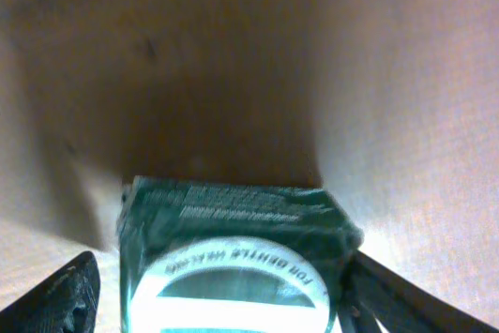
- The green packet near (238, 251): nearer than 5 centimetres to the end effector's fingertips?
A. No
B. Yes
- B
